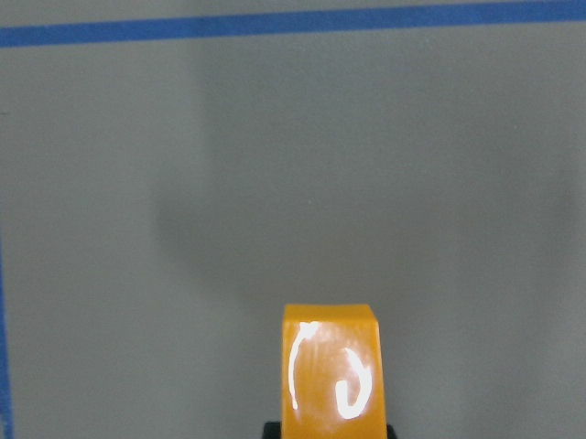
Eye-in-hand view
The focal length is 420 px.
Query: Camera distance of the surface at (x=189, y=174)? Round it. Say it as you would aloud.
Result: Twenty-one centimetres
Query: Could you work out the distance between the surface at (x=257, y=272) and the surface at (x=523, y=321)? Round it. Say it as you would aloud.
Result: Thirteen centimetres
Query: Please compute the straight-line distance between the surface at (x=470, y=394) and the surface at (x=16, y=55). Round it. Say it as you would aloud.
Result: Twenty-nine centimetres
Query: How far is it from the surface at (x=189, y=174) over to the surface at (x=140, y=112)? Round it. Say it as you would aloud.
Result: Four centimetres
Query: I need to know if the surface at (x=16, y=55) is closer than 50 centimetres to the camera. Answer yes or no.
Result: Yes
